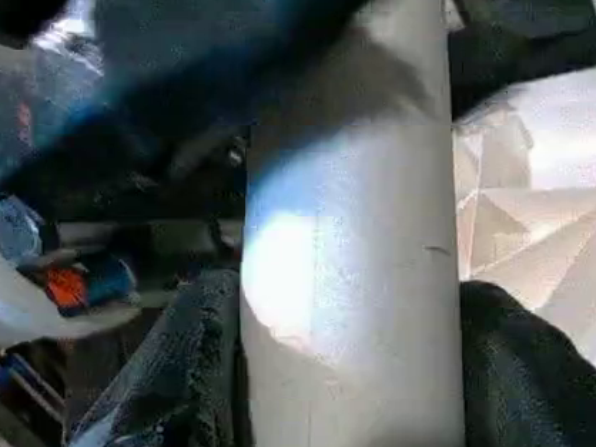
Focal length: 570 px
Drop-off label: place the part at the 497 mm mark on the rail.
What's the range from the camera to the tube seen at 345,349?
That's 3.3 inches.
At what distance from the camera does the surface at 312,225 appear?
Around 3.6 inches.
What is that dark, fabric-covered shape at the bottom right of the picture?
It looks like a person's leg in dark trousers.
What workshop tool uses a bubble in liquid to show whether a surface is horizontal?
A spirit level
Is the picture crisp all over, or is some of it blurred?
Some of it is blurred, especially the dark shapes near the top.
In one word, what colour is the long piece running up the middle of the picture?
White
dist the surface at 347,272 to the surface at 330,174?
About 0.7 inches apart.
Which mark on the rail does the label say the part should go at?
The part should go at the 497 mm mark.
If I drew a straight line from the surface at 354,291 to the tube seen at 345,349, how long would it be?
approx 0.4 inches
